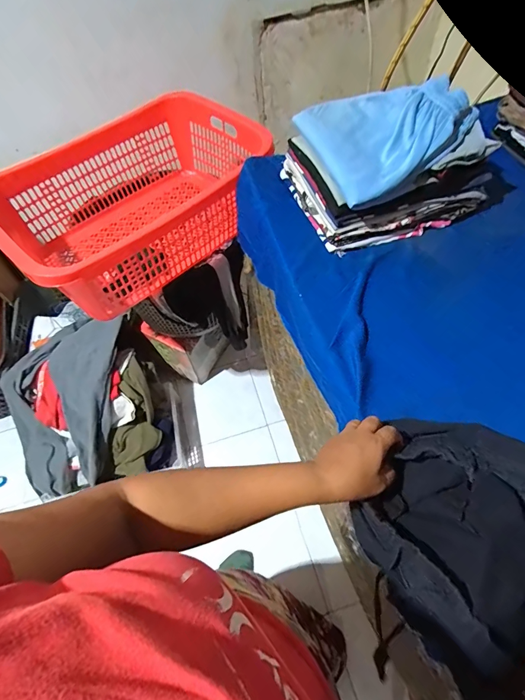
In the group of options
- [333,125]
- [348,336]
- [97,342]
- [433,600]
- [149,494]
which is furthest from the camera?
[97,342]

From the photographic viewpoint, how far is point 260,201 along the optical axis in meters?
0.76

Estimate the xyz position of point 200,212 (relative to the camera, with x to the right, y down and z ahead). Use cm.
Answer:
(-13.8, -30.5, 81.2)

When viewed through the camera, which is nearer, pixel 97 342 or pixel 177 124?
pixel 177 124

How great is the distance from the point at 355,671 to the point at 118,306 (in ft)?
3.84

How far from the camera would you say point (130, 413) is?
3.751 feet

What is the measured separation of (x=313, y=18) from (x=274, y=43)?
0.14m

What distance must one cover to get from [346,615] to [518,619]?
896mm

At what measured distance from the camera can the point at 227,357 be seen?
1530 mm

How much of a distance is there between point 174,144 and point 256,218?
55.0 cm

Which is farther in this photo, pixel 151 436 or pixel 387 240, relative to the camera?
pixel 151 436

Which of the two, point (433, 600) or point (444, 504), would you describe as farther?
point (444, 504)

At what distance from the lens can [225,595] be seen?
230mm

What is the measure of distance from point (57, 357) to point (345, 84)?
4.490ft

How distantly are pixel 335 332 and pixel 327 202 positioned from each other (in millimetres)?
246

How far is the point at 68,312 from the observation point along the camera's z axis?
1487 millimetres

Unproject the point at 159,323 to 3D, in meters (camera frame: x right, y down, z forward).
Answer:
(-0.336, -0.088, 1.193)

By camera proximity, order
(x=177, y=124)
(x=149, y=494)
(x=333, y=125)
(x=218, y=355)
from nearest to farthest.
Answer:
(x=149, y=494) < (x=333, y=125) < (x=177, y=124) < (x=218, y=355)

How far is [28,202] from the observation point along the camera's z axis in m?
0.92

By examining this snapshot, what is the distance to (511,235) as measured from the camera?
0.69 meters

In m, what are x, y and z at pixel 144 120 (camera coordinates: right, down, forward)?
(-0.328, -0.636, 1.012)

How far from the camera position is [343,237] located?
0.66 meters

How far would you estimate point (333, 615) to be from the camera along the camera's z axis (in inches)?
42.67
